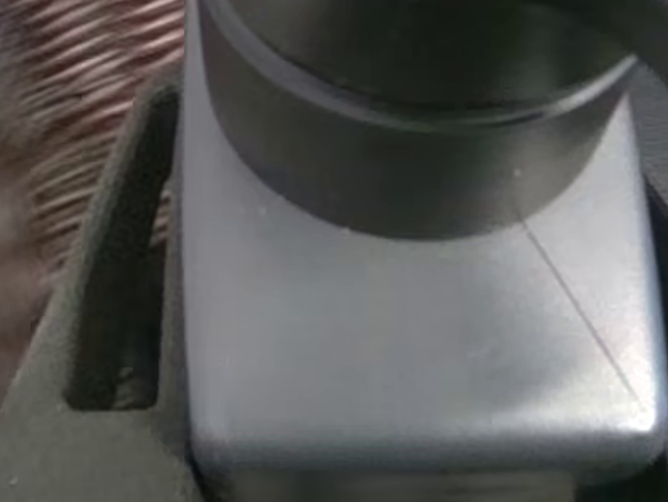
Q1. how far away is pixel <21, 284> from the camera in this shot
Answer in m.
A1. 0.202 m

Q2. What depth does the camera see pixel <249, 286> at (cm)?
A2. 8.2 cm

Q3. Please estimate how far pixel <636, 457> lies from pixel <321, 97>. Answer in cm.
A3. 3.9 cm

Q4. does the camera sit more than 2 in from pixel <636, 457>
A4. yes

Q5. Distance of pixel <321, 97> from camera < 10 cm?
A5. yes

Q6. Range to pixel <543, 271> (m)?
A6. 0.083 m

